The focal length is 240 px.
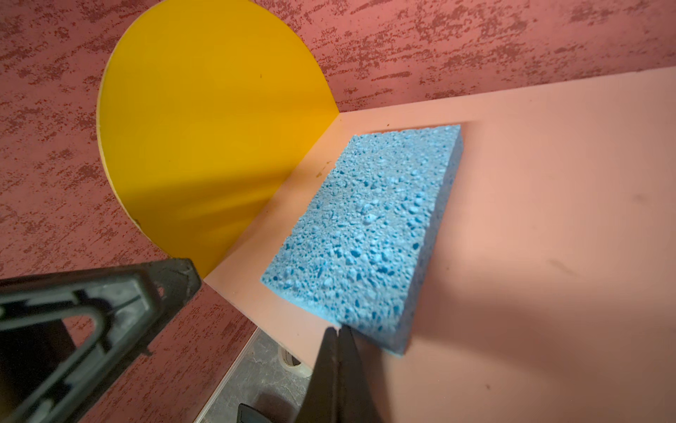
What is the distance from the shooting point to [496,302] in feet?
0.292

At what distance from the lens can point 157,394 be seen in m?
0.519

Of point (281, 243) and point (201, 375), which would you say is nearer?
point (281, 243)

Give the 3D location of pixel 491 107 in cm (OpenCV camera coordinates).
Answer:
(10.7, -6.2, 16.1)

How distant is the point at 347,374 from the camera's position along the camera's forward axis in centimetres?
6.9

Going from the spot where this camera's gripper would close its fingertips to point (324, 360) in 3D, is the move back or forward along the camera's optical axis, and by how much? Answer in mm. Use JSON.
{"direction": "back", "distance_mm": 19}

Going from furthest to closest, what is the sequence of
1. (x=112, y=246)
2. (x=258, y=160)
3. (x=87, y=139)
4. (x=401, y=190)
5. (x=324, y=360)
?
1. (x=112, y=246)
2. (x=87, y=139)
3. (x=258, y=160)
4. (x=401, y=190)
5. (x=324, y=360)

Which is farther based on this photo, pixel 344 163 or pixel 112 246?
pixel 112 246

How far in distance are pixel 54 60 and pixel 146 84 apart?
0.407 metres

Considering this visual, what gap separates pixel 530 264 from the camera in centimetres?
9.3

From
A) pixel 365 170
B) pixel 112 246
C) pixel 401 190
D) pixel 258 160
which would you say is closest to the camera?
pixel 401 190

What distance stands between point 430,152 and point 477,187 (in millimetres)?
30

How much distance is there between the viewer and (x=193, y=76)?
0.503 ft

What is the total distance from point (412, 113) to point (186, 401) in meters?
0.758

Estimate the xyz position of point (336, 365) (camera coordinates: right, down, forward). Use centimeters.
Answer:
(0.1, 4.6, 7.3)

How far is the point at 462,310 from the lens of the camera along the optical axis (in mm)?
92

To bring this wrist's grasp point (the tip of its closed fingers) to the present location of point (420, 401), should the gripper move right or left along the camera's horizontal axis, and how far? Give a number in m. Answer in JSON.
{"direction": "right", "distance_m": 0.030}

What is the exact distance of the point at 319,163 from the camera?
0.212m

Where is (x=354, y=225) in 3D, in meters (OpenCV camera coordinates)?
(0.011, 0.009, 0.122)

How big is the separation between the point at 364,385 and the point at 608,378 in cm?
6.9

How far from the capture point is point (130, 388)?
48.1cm

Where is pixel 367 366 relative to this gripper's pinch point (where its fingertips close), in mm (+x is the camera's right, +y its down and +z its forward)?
(14, 9, -1)

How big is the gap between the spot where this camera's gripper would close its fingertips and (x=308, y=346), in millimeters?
21

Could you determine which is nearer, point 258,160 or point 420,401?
point 420,401

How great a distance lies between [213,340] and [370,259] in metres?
0.659

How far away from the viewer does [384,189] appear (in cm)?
13.0

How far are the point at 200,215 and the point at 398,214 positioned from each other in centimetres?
13.5
